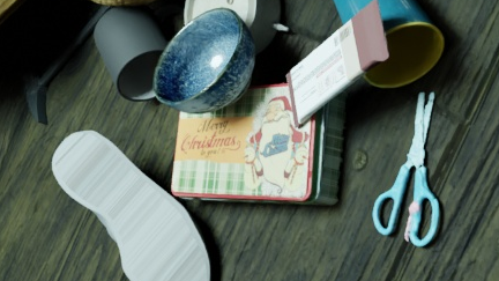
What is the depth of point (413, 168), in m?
0.927
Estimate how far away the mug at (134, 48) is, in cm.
121.9
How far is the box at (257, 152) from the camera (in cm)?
105.5
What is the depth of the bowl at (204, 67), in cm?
104.9
